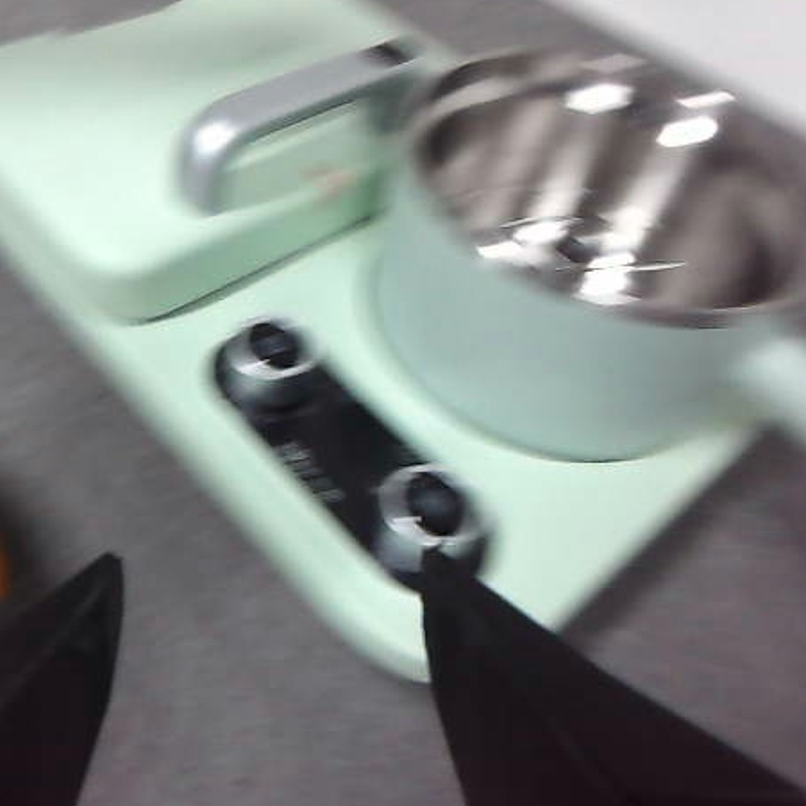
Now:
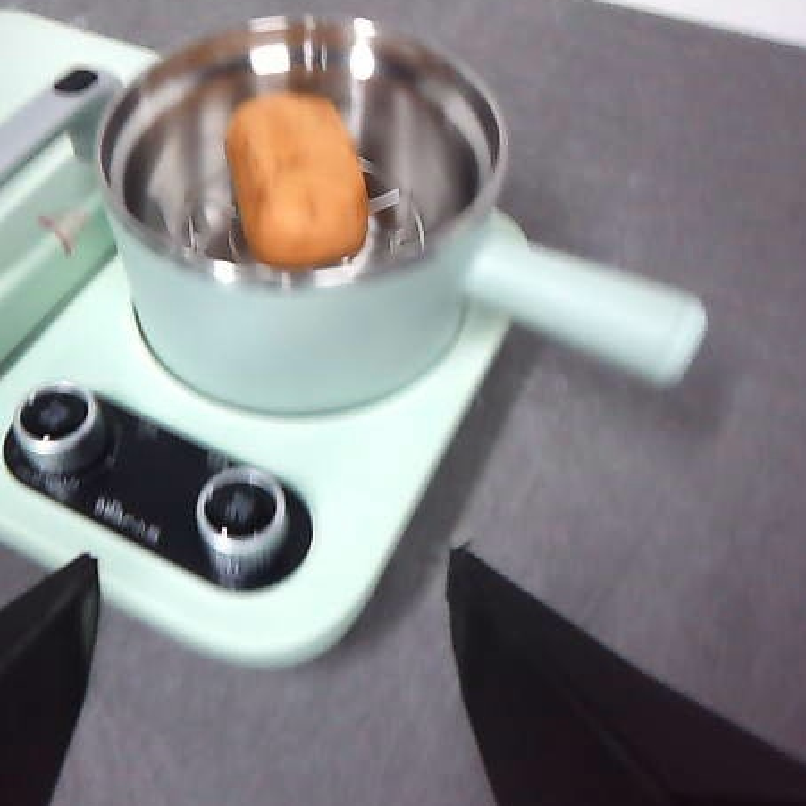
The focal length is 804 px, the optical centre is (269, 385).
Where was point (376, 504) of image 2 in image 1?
[561, 558]
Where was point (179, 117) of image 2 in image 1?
[489, 117]
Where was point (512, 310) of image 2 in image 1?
[782, 414]
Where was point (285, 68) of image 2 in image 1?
[612, 112]
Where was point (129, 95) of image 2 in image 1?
[458, 71]
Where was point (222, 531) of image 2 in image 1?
[414, 519]
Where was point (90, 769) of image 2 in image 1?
[177, 697]
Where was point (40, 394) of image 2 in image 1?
[268, 321]
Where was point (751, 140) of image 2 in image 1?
out of view
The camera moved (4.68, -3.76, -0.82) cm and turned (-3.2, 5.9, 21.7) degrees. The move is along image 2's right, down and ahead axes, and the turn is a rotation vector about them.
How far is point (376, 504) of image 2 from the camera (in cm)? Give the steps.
In image 1: (561, 558)
Lens distortion: small
Corrected for the turn = (561, 558) rotated by (3.2, -5.9, -21.7) degrees = (503, 408)
Disparity in x = 503 − 376 = 127 px
Pixels from centre = 503 − 269 = 234 px
Depth = (focal length × move right − pixels from centre × move ahead) / disparity = (804 × 4.68 − 234 × (-0.82)) / 127 = (3762.72 − (-191.88)) / 127 = 3954.6 / 127 = 31.1 cm
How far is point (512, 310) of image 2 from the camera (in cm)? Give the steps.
In image 1: (782, 414)
Lens distortion: small
Corrected for the turn = (782, 414) rotated by (3.2, -5.9, -21.7) degrees = (645, 203)
Disparity in x = 645 − 512 = 133 px
Pixels from centre = 645 − 269 = 376 px
Depth = (focal length × move right − pixels from centre × move ahead) / disparity = (804 × 4.68 − 376 × (-0.82)) / 133 = (3762.72 − (-308.32)) / 133 = 4071.04 / 133 = 30.6 cm
